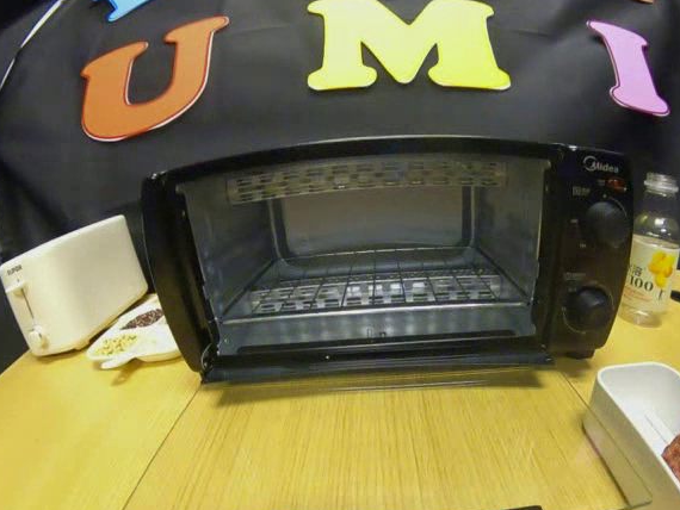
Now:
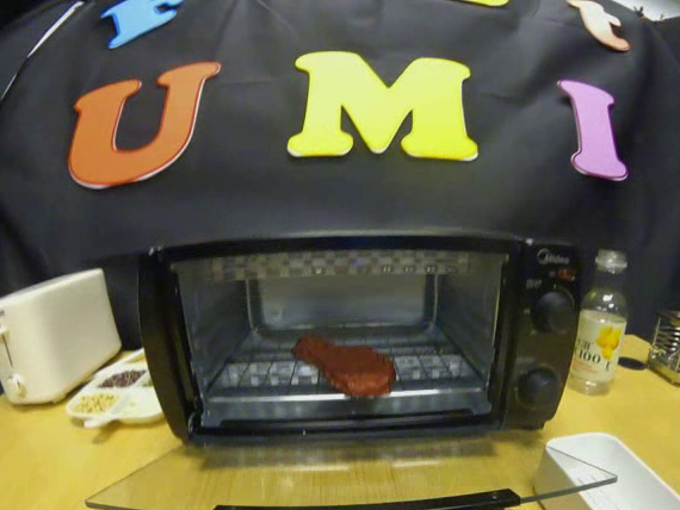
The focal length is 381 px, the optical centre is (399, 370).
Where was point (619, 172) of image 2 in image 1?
[660, 108]
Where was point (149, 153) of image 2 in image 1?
[164, 102]
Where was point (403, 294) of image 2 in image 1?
[438, 215]
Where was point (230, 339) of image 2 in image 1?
[251, 265]
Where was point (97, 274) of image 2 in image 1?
[117, 221]
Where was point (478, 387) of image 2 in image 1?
[522, 307]
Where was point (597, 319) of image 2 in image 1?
[648, 244]
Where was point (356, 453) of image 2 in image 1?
[385, 382]
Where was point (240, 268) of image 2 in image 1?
[258, 190]
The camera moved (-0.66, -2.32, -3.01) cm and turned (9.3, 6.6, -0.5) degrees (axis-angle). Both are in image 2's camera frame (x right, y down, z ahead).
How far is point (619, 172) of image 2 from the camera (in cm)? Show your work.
In image 1: (660, 108)
Lens distortion: too large to triangulate
Estimated depth ≈ 60.7 cm
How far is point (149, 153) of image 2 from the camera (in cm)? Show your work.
In image 1: (164, 102)
Lens distortion: too large to triangulate
Estimated depth ≈ 45.6 cm
